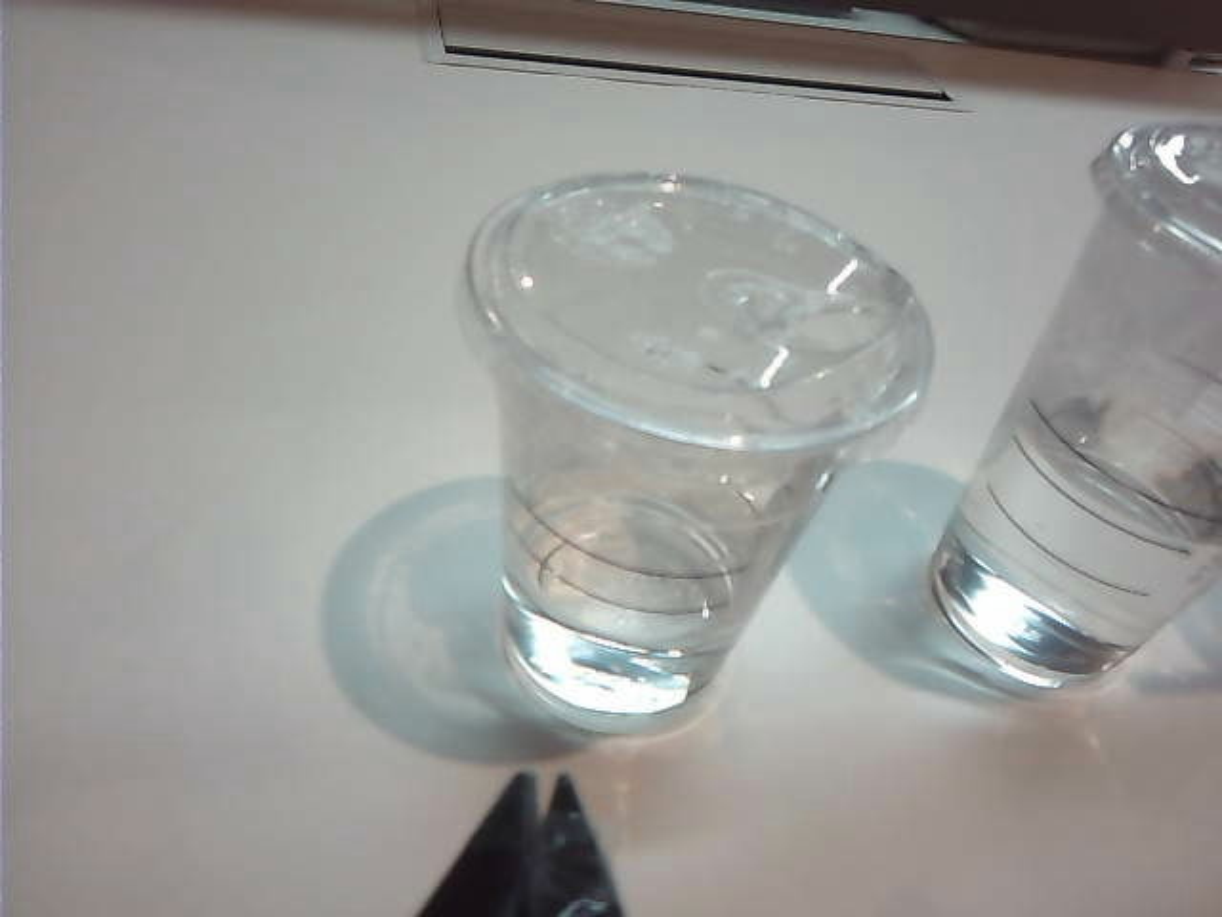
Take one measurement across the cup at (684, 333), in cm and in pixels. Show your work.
Actual size ≈ 11.1 cm
Endpoints: (504, 576), (782, 203)
Size in the image = √((782 - 504)² + (576 - 203)²) = 465 px
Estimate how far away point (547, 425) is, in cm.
15.8
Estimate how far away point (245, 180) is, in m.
0.411
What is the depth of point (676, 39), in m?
0.657
